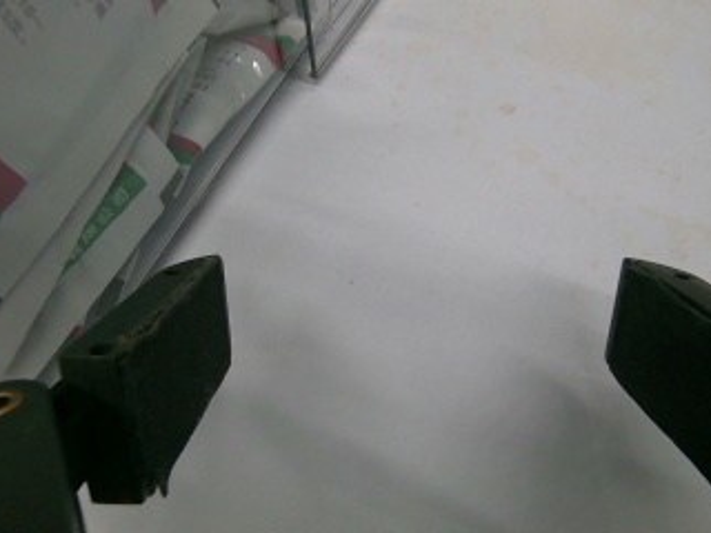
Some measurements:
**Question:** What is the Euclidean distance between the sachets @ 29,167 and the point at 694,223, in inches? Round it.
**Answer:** 6

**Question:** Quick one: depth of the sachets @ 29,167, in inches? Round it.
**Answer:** 3

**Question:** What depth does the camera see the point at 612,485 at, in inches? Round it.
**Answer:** 4

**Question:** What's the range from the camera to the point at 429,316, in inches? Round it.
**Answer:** 5

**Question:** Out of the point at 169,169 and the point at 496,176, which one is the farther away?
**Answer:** point at 496,176

